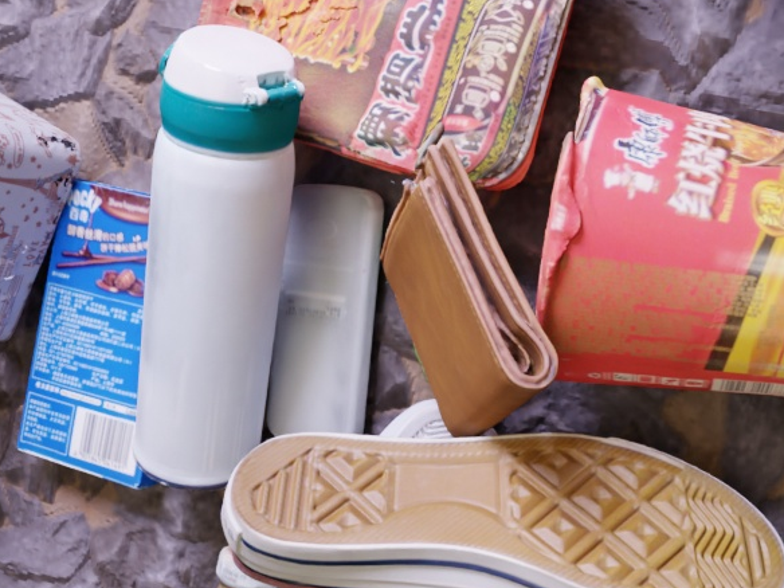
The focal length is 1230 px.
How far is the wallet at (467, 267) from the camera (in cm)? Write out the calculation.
Edge pixels: (405, 183), (517, 409)
Actual size across the line of sight: about 10.8 cm
Size in pixels = sqrt((517 - 405)^2 + (409 - 183)^2) = 252 px
Depth = focal length * actual size / size in pixels = 1230 * 10.8 / 252 = 52.7 cm
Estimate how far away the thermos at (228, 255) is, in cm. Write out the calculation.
Edge pixels: (237, 26), (193, 487)
Actual size across the line of sight: about 22.3 cm
Size in pixels = sqrt((237 - 193)^2 + (487 - 26)^2) = 463 px
Depth = focal length * actual size / size in pixels = 1230 * 22.3 / 463 = 59.2 cm
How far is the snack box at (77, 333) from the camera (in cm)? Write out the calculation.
Edge pixels: (82, 180), (84, 472)
Actual size across the line of sight: about 16.2 cm
Size in pixels = sqrt((84 - 82)^2 + (472 - 180)^2) = 292 px
Depth = focal length * actual size / size in pixels = 1230 * 16.2 / 292 = 68.2 cm
